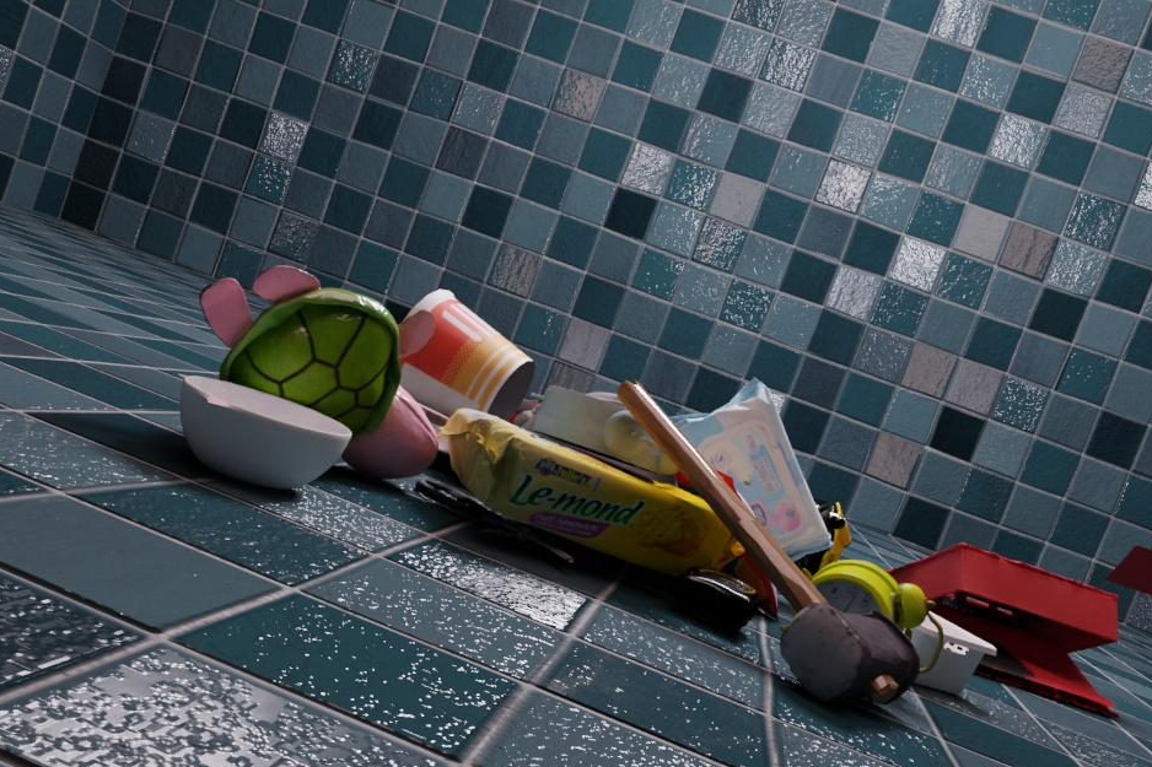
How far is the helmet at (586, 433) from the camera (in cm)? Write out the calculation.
Endpoints: (521, 406), (676, 466)
Physical size ≈ 16.8 cm
Size in the image = sqrt((676 - 521)^2 + (466 - 406)^2) = 166 px
Focal length ≈ 1130 px
Depth = focal length * physical size / size in the image = 1130 * 16.8 / 166 = 114.4 cm
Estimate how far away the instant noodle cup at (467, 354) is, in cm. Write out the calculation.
Endpoints: (409, 315), (520, 407)
Physical size ≈ 15.4 cm
Size in the image = sqrt((520 - 409)^2 + (407 - 315)^2) = 144 px
Depth = focal length * physical size / size in the image = 1130 * 15.4 / 144 = 120.8 cm
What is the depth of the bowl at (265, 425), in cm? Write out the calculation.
Endpoints: (179, 393), (347, 446)
Physical size ≈ 11.9 cm
Size in the image = sqrt((347 - 179)^2 + (446 - 393)^2) = 176 px
Depth = focal length * physical size / size in the image = 1130 * 11.9 / 176 = 76.4 cm
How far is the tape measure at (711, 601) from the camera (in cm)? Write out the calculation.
Endpoints: (677, 579), (752, 618)
Physical size ≈ 6.6 cm
Size in the image = sqrt((752 - 677)^2 + (618 - 579)^2) = 85 px
Depth = focal length * physical size / size in the image = 1130 * 6.6 / 85 = 87.7 cm
